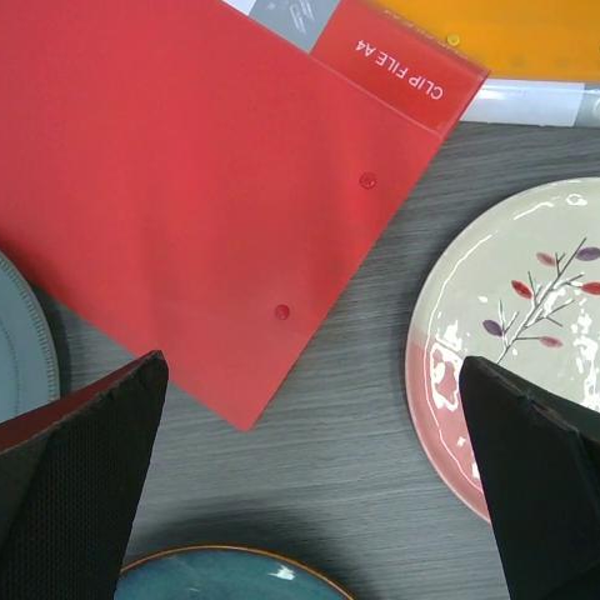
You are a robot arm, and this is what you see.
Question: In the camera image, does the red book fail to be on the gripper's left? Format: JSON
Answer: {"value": "no"}

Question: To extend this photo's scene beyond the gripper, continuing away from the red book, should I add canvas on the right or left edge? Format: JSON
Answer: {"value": "right"}

